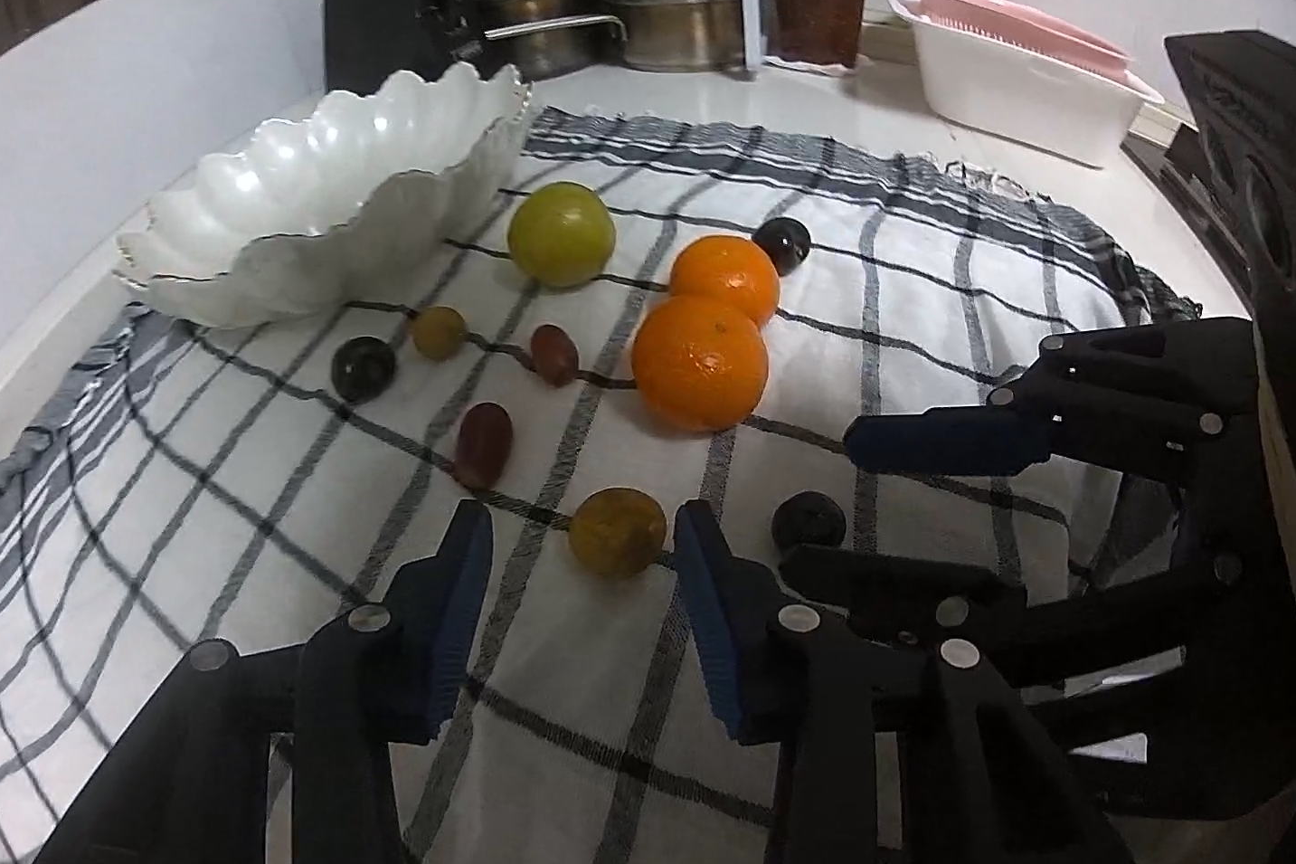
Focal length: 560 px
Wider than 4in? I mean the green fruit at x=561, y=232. no
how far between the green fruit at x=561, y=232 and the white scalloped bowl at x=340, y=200 8.8in
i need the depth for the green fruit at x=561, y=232 9.1in
